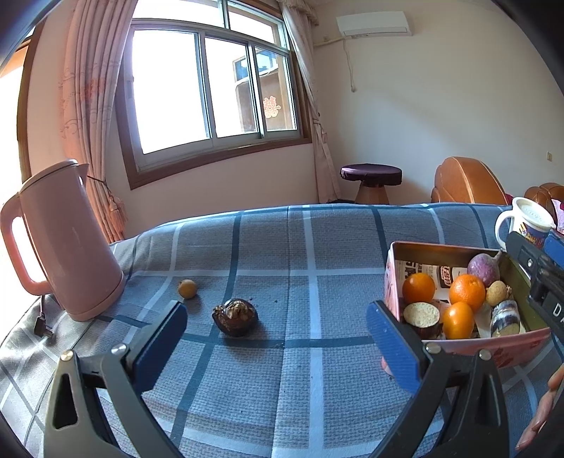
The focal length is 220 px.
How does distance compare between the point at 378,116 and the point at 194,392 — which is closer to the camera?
the point at 194,392

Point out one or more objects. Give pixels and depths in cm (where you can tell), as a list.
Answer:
- pink electric kettle [60,243]
- blue plaid tablecloth [317,247]: 28.9 cm

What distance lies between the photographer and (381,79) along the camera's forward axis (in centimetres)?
160.2

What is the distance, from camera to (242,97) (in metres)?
1.417

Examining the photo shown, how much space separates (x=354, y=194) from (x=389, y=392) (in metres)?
2.441

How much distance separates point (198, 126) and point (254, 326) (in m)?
1.361

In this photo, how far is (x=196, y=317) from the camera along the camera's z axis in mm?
228

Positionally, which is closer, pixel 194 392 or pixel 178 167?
pixel 194 392

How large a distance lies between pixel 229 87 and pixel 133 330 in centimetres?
167.7

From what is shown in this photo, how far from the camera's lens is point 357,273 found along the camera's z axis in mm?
260

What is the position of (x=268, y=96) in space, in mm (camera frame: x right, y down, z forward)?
(-70, -1310, 1640)

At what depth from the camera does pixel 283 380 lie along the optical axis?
0.493 feet

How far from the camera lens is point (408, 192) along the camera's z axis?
6.733 feet

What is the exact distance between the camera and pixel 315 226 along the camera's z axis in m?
0.300

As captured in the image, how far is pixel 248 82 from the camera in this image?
4.647 feet

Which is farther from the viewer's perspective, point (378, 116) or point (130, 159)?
point (378, 116)

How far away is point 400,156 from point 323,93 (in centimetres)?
112.3

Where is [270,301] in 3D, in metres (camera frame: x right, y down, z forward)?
(-0.006, 0.069, 0.243)
